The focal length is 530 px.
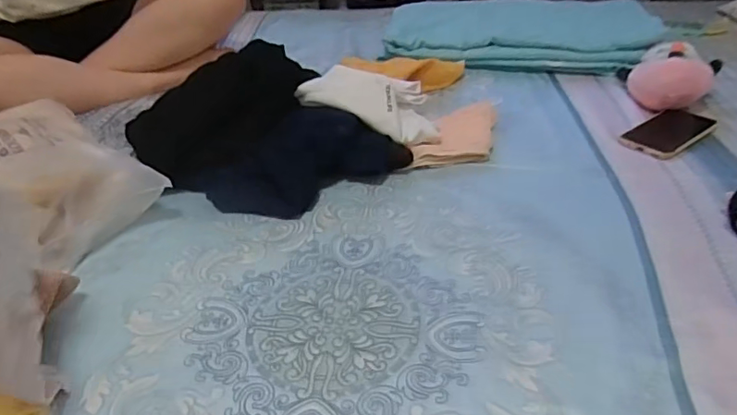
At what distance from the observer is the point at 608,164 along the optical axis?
72.7 centimetres

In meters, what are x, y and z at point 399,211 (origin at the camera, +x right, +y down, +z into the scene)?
(0.038, 0.006, 0.655)

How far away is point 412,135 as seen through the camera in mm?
741

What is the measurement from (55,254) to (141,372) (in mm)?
204

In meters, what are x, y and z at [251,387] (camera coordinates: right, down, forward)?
(-0.104, 0.160, 0.458)

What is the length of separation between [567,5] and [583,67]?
18.5cm

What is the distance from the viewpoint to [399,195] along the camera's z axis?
0.68 metres

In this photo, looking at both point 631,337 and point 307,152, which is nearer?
point 631,337

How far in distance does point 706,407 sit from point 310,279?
378mm

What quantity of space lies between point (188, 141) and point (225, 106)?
0.07m

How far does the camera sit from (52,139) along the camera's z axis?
0.65m

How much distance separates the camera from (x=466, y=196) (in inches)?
26.54

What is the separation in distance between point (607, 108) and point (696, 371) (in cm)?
49.6

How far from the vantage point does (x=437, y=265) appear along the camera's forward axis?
22.70 inches

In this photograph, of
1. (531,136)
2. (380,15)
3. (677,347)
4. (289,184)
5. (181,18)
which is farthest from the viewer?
(380,15)

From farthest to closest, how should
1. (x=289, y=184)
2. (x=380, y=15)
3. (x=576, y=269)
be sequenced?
(x=380, y=15) > (x=289, y=184) > (x=576, y=269)

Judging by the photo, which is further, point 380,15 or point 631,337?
point 380,15

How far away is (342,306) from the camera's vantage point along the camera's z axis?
533 mm

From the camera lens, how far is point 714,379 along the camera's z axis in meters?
0.46

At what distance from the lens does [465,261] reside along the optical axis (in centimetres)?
58.3

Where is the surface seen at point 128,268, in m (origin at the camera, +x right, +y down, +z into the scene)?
(-0.272, 0.069, 0.587)

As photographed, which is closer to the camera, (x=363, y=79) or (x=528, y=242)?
(x=528, y=242)

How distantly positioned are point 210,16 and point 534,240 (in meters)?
0.78
